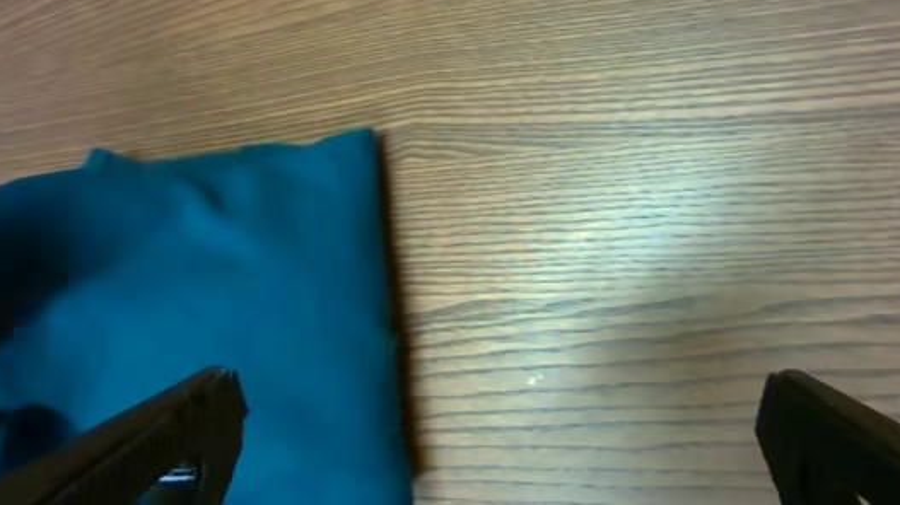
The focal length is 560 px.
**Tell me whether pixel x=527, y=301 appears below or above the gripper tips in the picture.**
above

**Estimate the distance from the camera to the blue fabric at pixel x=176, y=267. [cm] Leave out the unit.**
31

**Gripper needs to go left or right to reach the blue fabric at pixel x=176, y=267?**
left

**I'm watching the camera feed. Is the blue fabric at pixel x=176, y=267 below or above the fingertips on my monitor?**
above

